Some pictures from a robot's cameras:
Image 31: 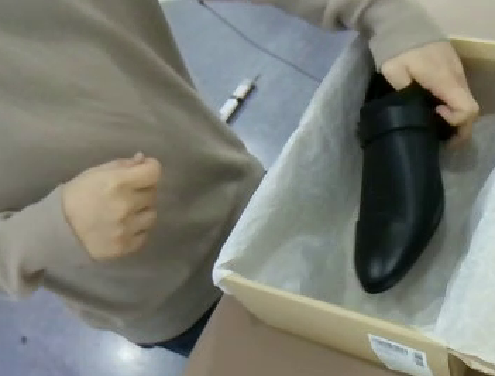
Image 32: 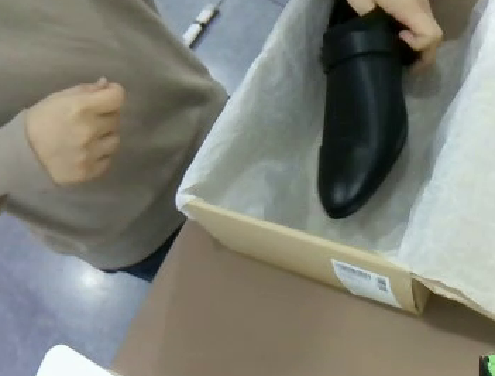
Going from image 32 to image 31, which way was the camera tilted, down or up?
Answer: up
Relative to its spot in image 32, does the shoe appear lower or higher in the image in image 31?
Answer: lower
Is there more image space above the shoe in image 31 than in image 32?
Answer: yes
